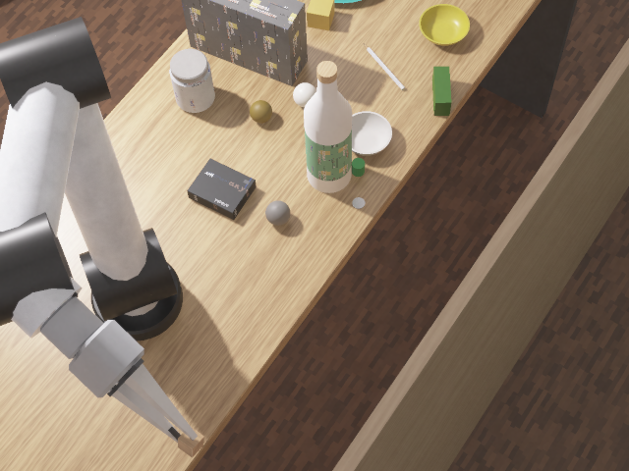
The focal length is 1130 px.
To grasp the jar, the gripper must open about 7 centimeters.
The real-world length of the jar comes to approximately 11 centimeters.
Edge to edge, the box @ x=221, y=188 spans 9 centimeters.
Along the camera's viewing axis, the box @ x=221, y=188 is 189 centimeters out.
